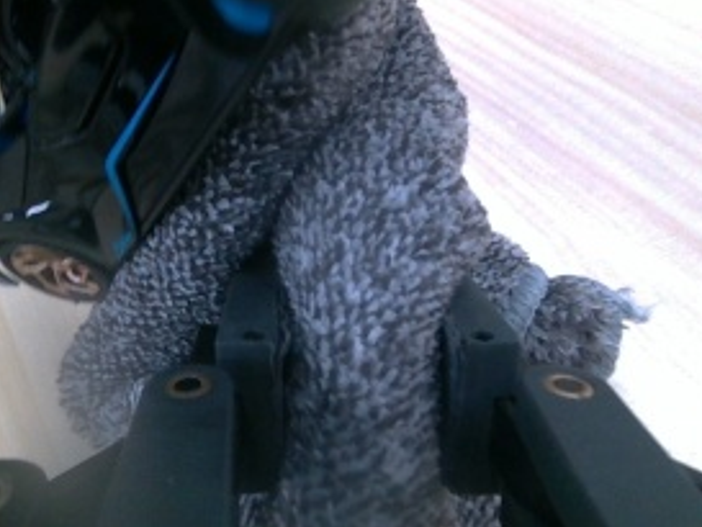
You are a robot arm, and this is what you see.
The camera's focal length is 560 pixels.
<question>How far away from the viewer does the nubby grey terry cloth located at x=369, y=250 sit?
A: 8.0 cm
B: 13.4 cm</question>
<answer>A: 8.0 cm</answer>
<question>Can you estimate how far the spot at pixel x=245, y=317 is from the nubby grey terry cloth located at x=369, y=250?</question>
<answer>2.0 cm</answer>
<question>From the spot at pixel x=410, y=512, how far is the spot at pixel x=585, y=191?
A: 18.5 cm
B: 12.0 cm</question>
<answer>B: 12.0 cm</answer>
